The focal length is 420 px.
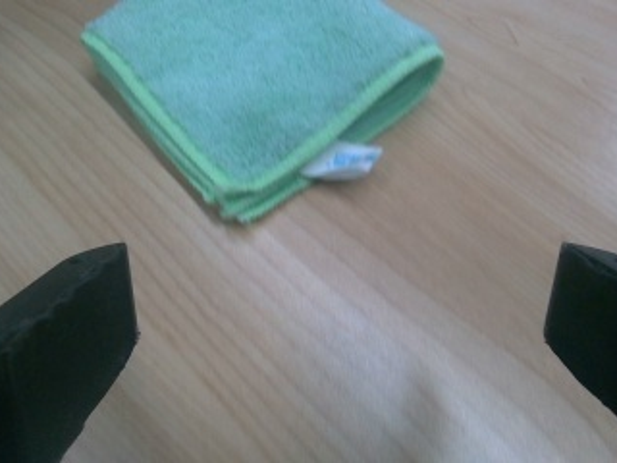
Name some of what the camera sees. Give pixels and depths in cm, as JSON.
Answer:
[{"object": "small white tag", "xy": [342, 163], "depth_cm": 17.4}]

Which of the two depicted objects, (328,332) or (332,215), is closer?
(328,332)

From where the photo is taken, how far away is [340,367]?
14.3 cm

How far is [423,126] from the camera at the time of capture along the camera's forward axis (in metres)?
0.20

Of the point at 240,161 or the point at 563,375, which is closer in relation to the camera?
the point at 563,375

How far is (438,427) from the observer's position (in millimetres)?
134

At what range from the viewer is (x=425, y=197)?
6.96 inches

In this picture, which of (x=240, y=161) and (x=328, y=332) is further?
(x=240, y=161)

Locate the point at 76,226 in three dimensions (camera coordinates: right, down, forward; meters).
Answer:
(-0.094, -0.002, 0.168)

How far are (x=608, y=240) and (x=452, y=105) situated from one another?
0.09m

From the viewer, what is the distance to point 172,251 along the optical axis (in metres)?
0.16

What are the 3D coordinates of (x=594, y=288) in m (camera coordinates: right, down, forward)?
(0.052, 0.010, 0.077)

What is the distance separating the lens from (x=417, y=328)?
0.15 m

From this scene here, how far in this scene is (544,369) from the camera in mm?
143

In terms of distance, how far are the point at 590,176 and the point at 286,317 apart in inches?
5.73

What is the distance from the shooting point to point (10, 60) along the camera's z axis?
0.22m

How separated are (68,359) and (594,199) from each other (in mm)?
197

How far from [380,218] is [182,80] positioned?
0.361 feet
